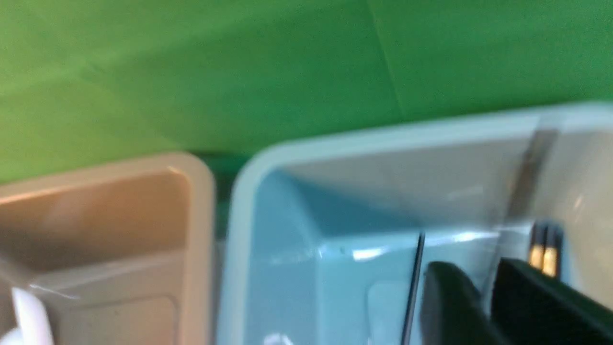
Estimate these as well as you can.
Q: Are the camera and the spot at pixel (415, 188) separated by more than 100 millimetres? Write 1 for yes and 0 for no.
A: 1
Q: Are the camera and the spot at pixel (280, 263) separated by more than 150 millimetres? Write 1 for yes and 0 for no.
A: 1
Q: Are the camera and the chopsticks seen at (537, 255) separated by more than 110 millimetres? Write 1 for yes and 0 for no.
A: 1
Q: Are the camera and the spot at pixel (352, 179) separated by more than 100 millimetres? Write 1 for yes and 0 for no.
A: 1
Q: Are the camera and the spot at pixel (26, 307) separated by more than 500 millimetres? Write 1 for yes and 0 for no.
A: 0
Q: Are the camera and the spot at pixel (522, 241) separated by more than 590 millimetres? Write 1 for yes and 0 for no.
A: 0
